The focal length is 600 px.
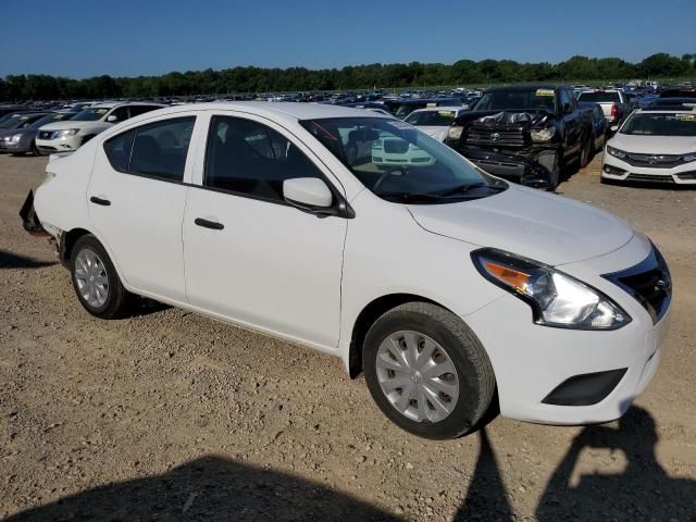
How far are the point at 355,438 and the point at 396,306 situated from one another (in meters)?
0.74

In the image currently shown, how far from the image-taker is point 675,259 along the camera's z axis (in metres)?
6.32

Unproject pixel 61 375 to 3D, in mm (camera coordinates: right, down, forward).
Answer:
(-1875, 751, 3895)

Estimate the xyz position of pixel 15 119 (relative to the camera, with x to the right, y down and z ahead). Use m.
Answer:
(-12.07, -5.15, 21.62)

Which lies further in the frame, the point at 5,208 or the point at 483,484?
the point at 5,208

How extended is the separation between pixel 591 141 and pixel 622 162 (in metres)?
3.62

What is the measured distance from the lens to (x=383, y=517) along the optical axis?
256 centimetres

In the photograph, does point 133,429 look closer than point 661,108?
Yes

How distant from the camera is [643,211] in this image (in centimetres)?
906

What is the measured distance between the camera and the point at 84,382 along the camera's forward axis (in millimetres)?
3803

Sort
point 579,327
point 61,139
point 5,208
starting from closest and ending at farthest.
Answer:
point 579,327 → point 5,208 → point 61,139

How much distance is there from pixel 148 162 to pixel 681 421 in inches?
146

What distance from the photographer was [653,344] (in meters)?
2.84

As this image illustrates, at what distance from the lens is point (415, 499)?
268 cm

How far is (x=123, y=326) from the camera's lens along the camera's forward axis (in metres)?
4.65

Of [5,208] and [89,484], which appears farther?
[5,208]

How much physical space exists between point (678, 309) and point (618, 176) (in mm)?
7071

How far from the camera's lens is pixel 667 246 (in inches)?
271

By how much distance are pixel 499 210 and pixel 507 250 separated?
0.55m

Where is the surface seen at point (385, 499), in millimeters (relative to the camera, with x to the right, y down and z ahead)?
(169, 1073, 2676)

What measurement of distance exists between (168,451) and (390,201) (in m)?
1.74

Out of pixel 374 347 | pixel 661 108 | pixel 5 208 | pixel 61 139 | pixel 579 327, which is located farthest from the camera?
pixel 61 139

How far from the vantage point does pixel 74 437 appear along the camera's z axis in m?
3.18
